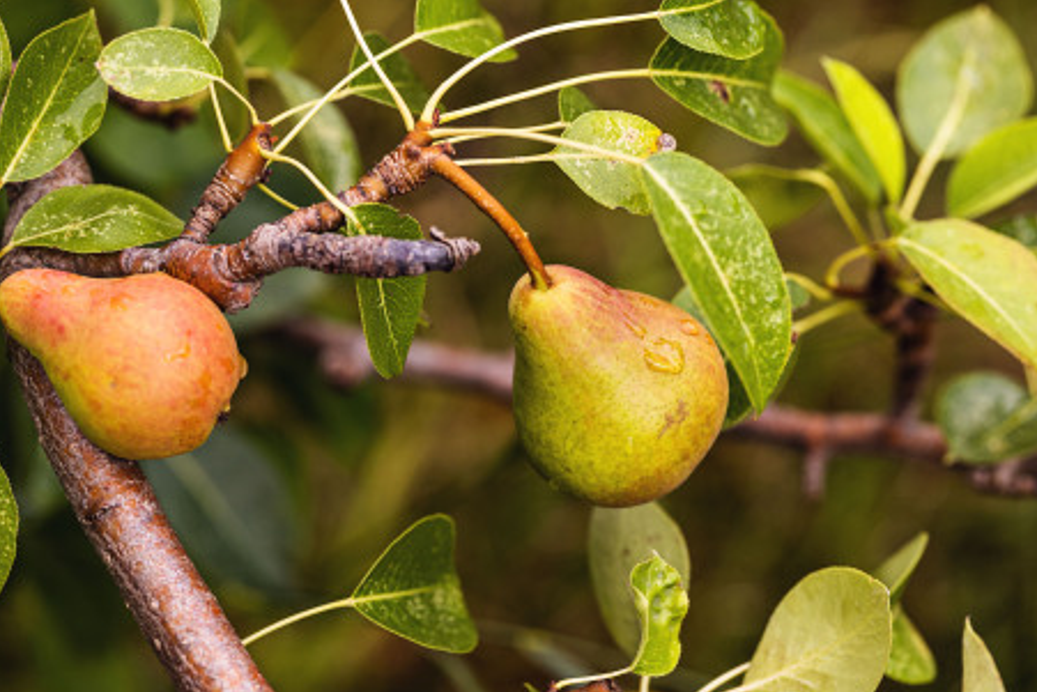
When you look at this picture and think about how far things are from the camera, which would you say is nearer, point [739, 72] or the green leaf at pixel [725, 267]?
(1) point [739, 72]
(2) the green leaf at pixel [725, 267]
(2)

Has the pear stem at pixel [495, 214] got more than 200 millimeters of space between it and the camera?
(1) Yes
(2) No
(1)

Based on this photo, what's the distance between the pear at pixel [127, 355] and the pear stem at pixel [495, 214]?
(1) 74 millimeters
(2) 106 millimeters
(3) 153 millimeters
(4) 221 millimeters
(2)

distance camera the pear at pixel [127, 355]
(1) 794 millimeters
(2) 1386 millimeters
(3) 455 millimeters
(3)

